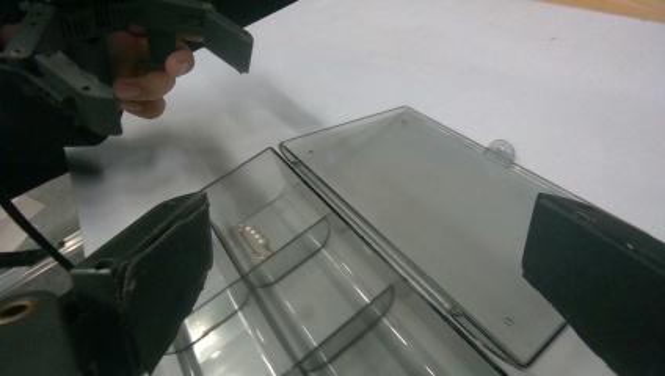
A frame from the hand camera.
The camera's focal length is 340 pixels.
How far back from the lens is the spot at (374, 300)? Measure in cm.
18.8
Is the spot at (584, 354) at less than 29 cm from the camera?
Yes.
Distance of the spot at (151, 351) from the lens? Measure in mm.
61
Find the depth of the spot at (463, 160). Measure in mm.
244
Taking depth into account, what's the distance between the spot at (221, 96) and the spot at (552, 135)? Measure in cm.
31.5
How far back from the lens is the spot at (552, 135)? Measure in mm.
241
